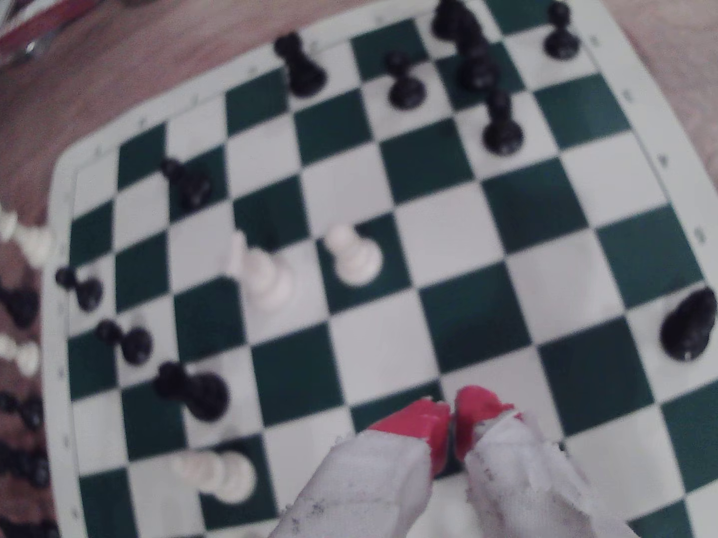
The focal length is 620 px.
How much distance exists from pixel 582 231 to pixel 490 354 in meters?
0.06

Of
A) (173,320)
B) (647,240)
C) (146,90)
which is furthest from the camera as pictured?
(146,90)

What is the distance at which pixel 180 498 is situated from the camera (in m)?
0.24

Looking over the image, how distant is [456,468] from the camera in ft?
0.69

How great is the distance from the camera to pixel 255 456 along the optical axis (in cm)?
23.7

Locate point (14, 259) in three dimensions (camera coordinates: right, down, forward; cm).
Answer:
(-22.3, -0.7, 33.3)

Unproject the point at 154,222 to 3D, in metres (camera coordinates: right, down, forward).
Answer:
(-0.106, -0.024, 0.301)

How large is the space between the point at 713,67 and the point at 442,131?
14.4 cm

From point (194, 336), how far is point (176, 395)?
0.05 m

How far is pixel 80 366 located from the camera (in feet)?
0.93

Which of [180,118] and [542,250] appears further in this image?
[180,118]

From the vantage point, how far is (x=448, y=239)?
0.814ft

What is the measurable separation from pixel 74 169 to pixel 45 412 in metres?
0.15

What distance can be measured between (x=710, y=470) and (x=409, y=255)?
5.91 inches

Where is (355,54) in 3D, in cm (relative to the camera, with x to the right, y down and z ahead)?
(-0.3, -11.2, 30.4)

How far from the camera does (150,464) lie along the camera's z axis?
250 mm

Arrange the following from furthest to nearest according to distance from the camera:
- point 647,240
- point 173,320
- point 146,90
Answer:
1. point 146,90
2. point 173,320
3. point 647,240

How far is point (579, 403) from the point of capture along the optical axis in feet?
0.68

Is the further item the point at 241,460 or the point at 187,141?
the point at 187,141

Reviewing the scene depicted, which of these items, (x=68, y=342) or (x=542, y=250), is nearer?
(x=542, y=250)

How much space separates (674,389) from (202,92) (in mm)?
284

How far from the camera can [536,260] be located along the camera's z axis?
234mm

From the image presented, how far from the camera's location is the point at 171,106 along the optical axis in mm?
332
